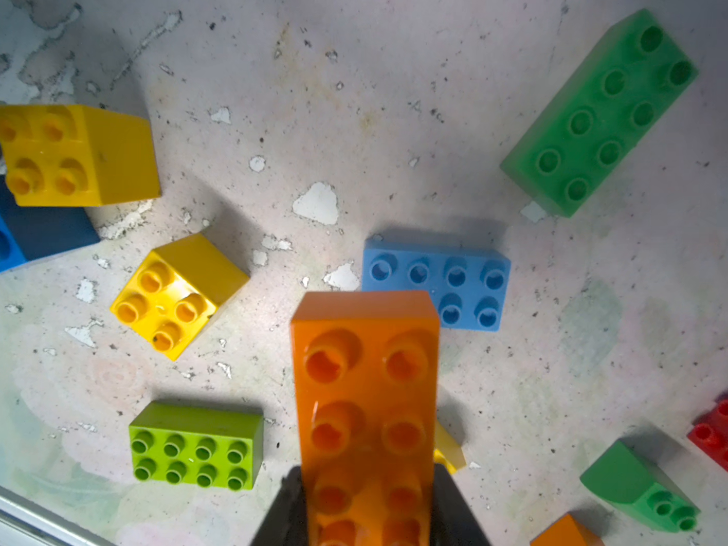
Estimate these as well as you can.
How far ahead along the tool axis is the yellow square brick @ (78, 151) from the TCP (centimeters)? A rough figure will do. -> 6
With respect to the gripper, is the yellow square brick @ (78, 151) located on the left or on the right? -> left
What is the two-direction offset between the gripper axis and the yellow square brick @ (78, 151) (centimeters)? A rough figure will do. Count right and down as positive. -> (-10, -7)
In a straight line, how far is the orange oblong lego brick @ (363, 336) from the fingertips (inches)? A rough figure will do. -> 2
